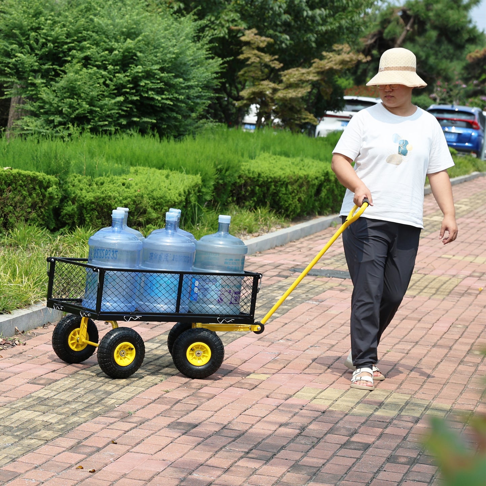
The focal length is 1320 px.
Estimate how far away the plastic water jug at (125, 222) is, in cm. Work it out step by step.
Opposite edges: (121, 207), (141, 241)
True size ≈ 25.1 cm
Size in pixels = √((141 − 121)² + (241 − 207)²) = 39 px
Distance from the camera = focal length × true size / size in pixels = 1320 × 25.1 / 39 = 849.5 cm
